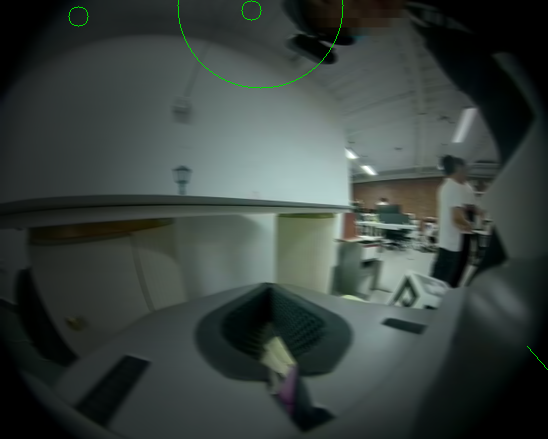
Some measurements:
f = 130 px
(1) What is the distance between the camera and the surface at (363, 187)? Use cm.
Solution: 448.3
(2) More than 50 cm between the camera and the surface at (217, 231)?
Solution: Yes
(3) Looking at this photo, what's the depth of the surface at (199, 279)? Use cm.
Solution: 62.6
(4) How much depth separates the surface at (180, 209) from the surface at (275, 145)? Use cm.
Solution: 69.1
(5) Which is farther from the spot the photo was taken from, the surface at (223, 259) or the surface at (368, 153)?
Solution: surface at (368, 153)
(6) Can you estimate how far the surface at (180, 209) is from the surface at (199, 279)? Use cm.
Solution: 64.9
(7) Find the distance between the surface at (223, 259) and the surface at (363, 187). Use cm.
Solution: 566.5
